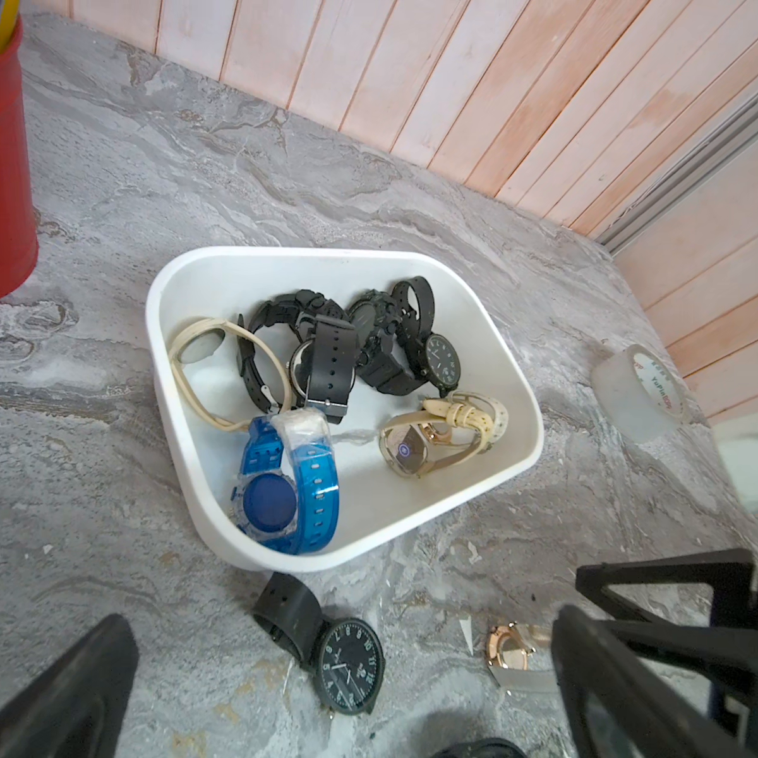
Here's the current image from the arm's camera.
Advance the TCP 50 mm along its approach direction: would it remain short of the black watch at (x=335, y=649)?
yes
In the left-right direction, how far is the black watch at (x=335, y=649) from the fingers? Use mm.
4 mm to the left
Which direction, up or down in its own view, must the hand go to point right at the black watch at (x=335, y=649)?
down
